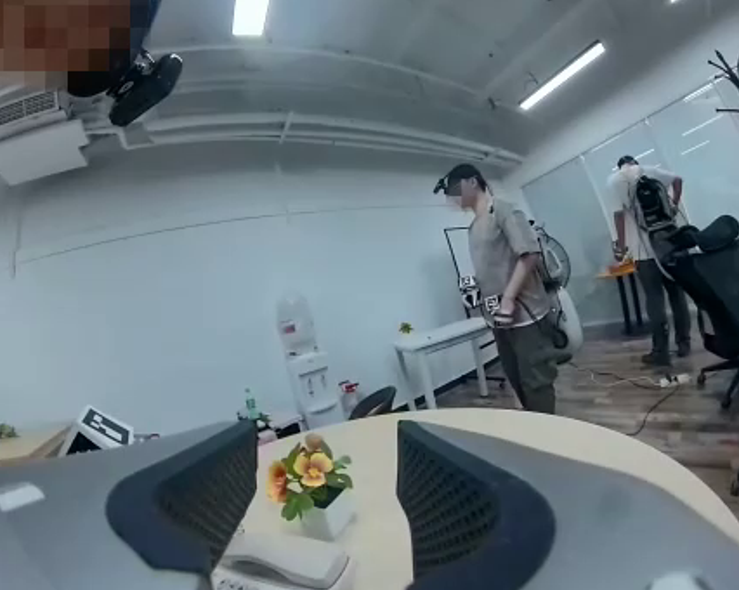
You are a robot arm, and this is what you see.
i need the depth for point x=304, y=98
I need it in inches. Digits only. 95.5
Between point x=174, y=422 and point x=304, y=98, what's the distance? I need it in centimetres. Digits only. 341.0
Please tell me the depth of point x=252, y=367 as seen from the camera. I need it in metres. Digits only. 1.944
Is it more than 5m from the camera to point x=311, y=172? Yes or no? No.
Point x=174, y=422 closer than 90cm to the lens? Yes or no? No.
